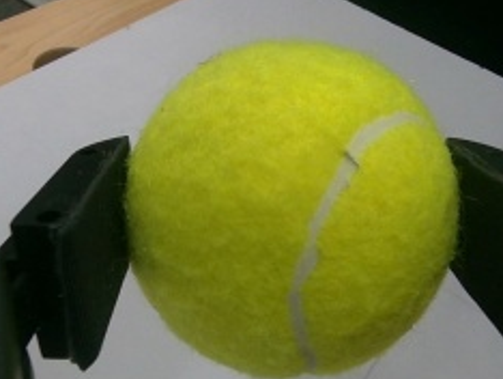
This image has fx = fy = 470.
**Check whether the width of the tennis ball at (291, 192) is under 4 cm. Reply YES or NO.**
NO

